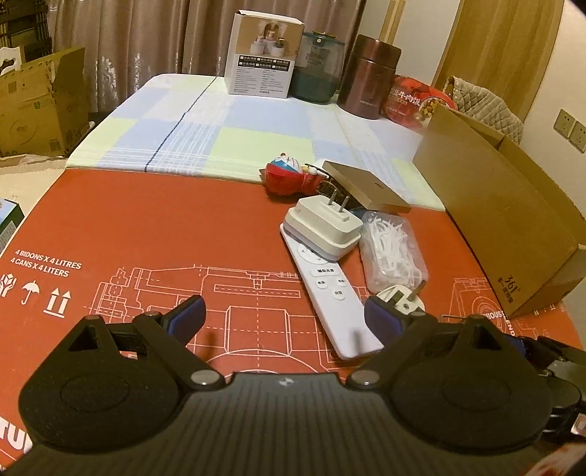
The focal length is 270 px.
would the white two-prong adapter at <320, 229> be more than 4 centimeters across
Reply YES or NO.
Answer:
YES.
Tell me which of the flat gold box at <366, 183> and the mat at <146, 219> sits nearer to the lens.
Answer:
The mat.
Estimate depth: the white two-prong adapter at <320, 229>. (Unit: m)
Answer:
0.234 meters.
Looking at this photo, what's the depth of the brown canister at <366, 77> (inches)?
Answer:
20.6 inches.
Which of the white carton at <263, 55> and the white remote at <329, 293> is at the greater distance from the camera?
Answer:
The white carton.
